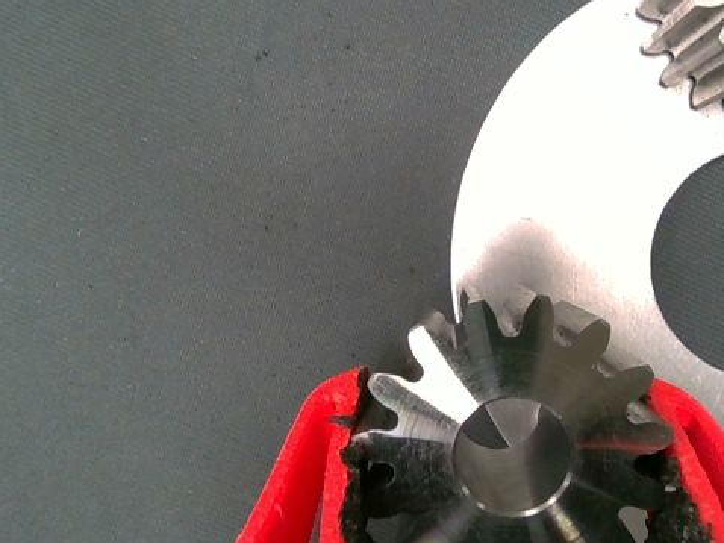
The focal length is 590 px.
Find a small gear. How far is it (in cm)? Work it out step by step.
Position in the image: (512, 449)
Edges: (369, 462), (669, 437)
Apparent size = sqrt((669 - 369)**2 + (462 - 437)**2) = 301 px
Real size ~ 3.9 cm
Distance = focal length * real size / apparent size = 590 * 3.9 / 301 = 7.6 cm
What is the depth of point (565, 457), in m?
0.074
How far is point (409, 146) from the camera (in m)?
0.134
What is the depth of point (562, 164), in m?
0.131
